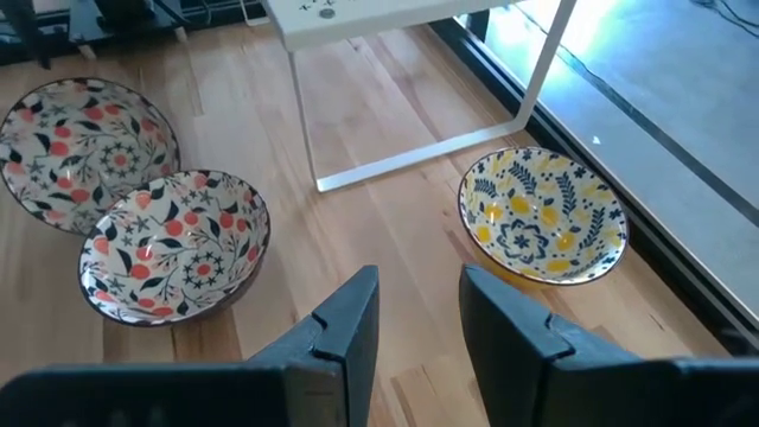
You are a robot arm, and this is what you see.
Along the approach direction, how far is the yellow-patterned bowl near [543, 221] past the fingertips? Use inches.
Something like 7.9 in.
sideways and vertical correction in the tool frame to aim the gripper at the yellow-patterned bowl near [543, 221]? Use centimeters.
In the gripper's own frame, pointing the fingers straight at the yellow-patterned bowl near [543, 221] calls for a shift of 11.9 cm right and 6.2 cm down.
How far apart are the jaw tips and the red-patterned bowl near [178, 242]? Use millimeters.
The fingertips are 249 mm from the red-patterned bowl near [178, 242].
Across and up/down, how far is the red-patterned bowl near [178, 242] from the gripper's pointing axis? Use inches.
In the end effector's frame, pointing the fingers straight at the red-patterned bowl near [178, 242] calls for a shift of 6.7 in left and 2.6 in down.
